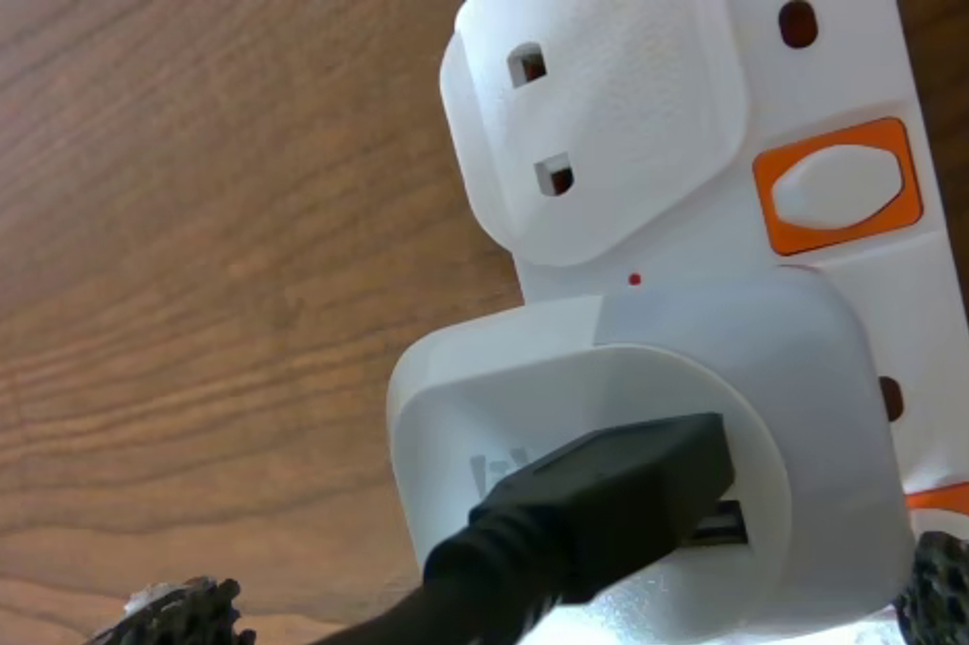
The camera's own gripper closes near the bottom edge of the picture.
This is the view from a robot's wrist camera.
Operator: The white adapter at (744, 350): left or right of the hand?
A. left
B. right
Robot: B
